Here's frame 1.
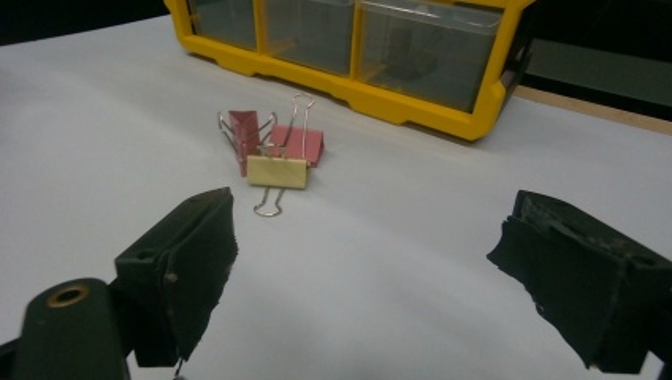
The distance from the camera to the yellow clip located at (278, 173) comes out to 238 mm.
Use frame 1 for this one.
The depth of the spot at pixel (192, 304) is 74 mm.
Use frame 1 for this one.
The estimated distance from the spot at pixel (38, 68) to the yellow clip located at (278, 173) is 364 mm.
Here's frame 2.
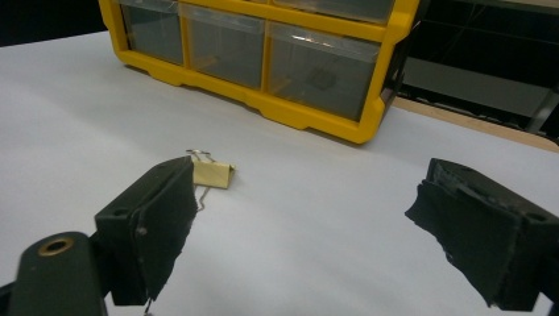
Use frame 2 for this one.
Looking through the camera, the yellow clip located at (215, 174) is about 232 mm away.
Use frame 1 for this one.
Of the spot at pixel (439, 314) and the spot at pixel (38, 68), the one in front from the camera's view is the spot at pixel (439, 314).
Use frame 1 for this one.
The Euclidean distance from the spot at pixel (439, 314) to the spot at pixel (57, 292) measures 157 mm.
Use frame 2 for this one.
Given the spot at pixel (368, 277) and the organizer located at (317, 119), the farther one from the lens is the organizer located at (317, 119).
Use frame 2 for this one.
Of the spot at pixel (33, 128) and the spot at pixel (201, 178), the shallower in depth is the spot at pixel (201, 178).
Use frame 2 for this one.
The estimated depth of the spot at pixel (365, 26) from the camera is 248 mm.
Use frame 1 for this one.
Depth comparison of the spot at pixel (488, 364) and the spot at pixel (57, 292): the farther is the spot at pixel (488, 364).
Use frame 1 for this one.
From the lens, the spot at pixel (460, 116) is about 287 mm away.
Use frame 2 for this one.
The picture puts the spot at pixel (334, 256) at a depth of 194 mm.
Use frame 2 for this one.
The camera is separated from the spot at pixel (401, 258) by 197 mm.
